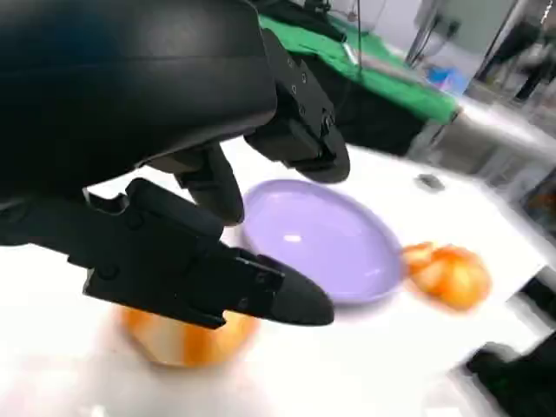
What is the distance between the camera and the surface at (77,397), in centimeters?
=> 20.9
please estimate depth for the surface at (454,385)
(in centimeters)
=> 31.5
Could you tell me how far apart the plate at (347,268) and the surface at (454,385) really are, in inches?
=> 5.9
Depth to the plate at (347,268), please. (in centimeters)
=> 39.0
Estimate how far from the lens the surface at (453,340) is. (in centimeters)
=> 36.0
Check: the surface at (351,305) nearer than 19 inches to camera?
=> Yes
